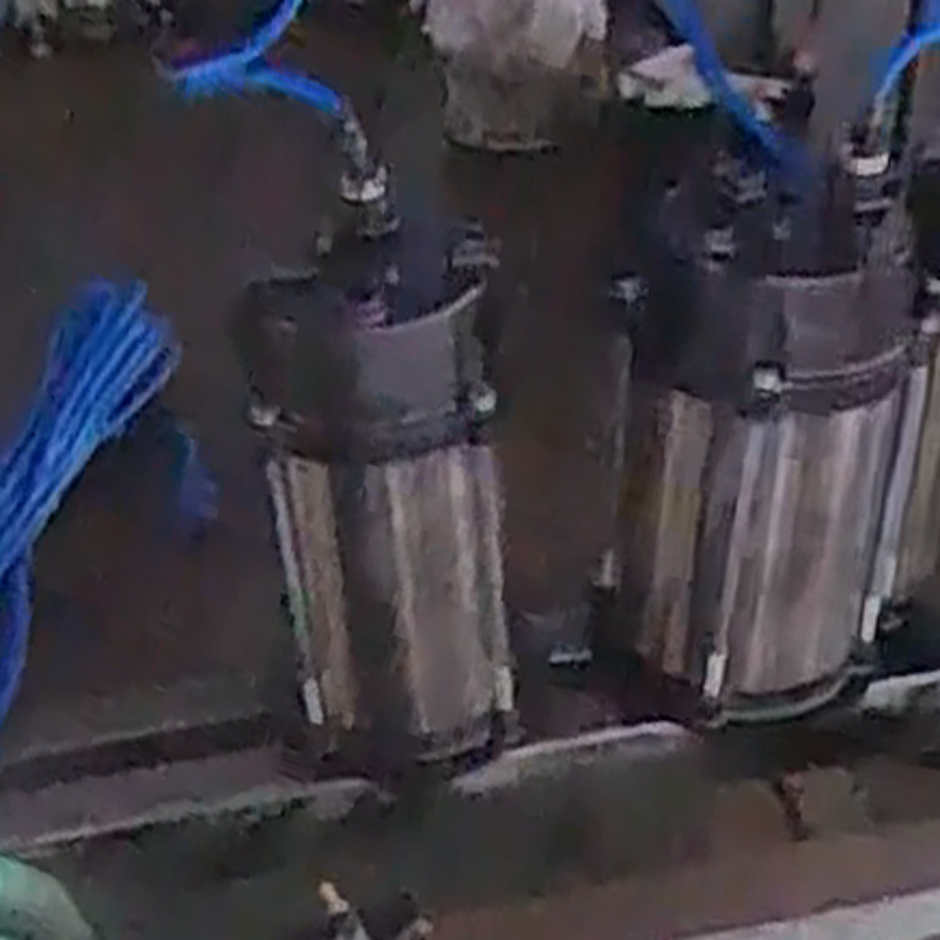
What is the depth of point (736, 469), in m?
0.738
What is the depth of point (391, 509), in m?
0.731
